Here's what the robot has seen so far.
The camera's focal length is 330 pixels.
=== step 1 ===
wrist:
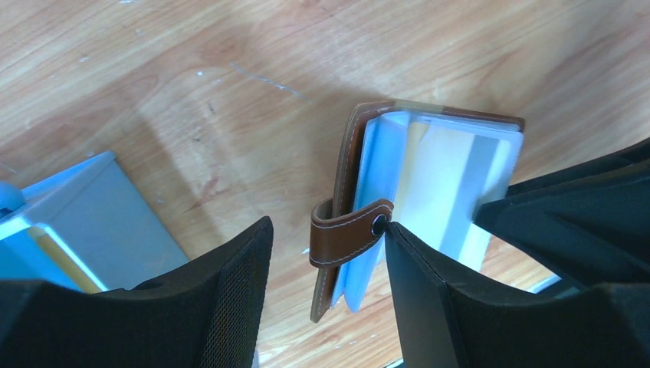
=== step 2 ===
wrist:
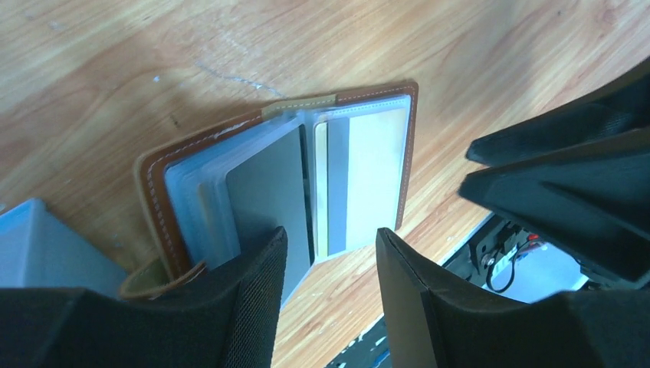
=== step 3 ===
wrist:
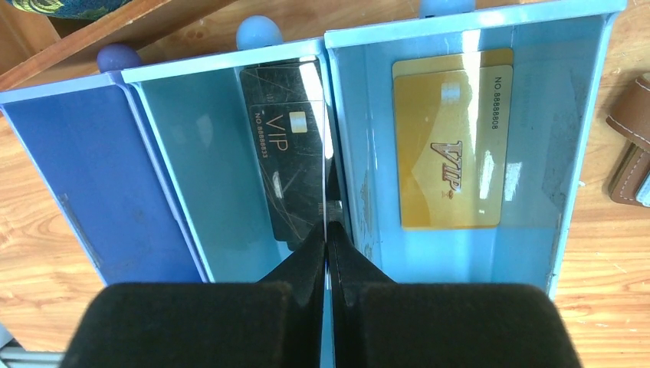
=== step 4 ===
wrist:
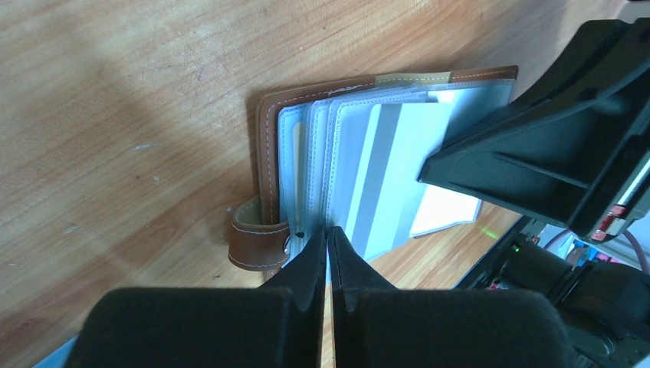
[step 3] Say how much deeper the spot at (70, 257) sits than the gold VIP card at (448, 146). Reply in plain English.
Relative to the gold VIP card at (448, 146), the spot at (70, 257) is further back by 137 millimeters.
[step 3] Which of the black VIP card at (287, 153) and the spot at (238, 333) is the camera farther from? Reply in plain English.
For the black VIP card at (287, 153) versus the spot at (238, 333), the deeper object is the black VIP card at (287, 153).
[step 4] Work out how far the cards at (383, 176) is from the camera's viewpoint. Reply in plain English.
The cards at (383, 176) has a depth from the camera of 153 millimeters.
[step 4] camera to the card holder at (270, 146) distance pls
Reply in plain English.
The distance between the lens and the card holder at (270, 146) is 121 millimeters.
